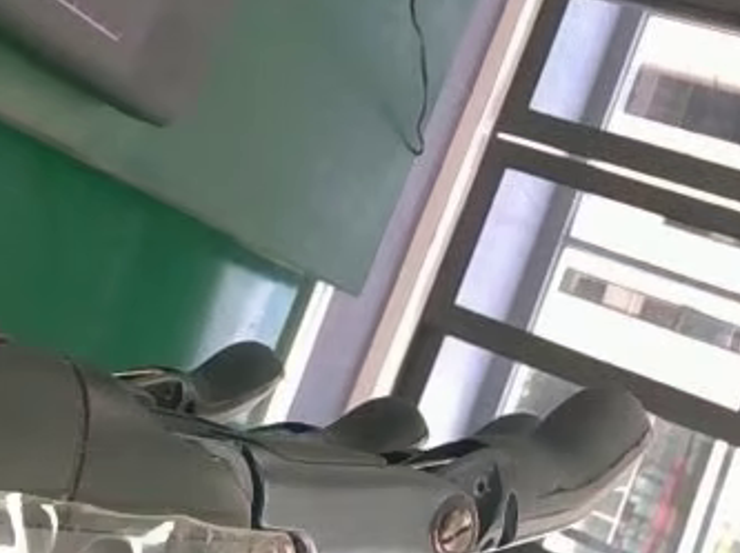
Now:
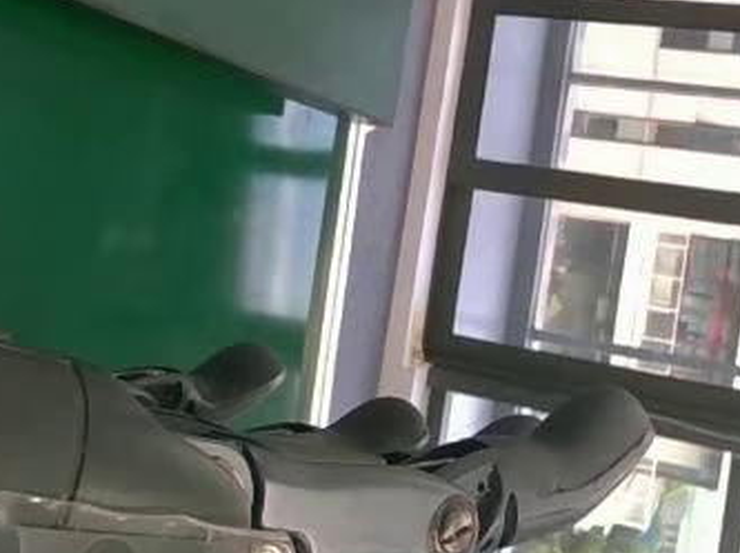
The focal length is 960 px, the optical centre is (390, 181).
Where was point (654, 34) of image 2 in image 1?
[657, 219]
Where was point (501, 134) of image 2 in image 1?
[485, 283]
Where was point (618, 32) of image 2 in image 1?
[623, 209]
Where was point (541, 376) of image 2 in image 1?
hidden
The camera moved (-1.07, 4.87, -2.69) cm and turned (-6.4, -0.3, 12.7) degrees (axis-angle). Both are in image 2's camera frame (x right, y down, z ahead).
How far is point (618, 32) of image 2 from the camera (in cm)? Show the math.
In image 1: (623, 209)
Lens distortion: small
Without the rotation = (623, 209) rotated by (6.4, 0.3, -12.7) degrees = (618, 49)
Parallax in y = 49 − 32 = 17 px
Pixels from centre = 49 − 181 = -132 px
Depth = (focal length × move down − pixels from centre × move ahead) / parallax = (960 × 4.87 − (-132) × (-2.69)) / 17 = (4675.2 − 355.08) / 17 = 4320.12 / 17 = 254.1 cm
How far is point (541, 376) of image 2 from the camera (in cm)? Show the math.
In image 1: hidden, so can't triangulate
Estimated depth ≈ 247.6 cm
